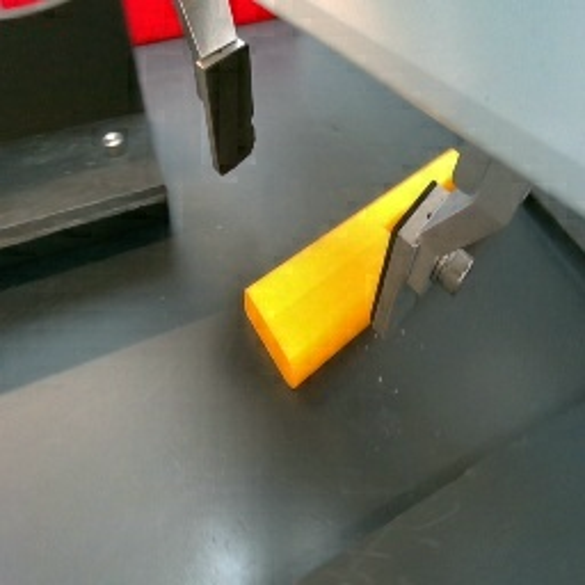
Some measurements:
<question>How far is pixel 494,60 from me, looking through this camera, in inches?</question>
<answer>2.3 inches</answer>
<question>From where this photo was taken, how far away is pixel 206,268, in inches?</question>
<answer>7.2 inches</answer>
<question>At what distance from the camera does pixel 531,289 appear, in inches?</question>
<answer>7.4 inches</answer>
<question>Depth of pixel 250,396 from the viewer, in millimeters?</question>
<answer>152 millimeters</answer>
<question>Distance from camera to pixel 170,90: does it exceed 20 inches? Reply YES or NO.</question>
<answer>NO</answer>
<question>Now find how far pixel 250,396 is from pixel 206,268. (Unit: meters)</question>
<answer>0.058 meters</answer>
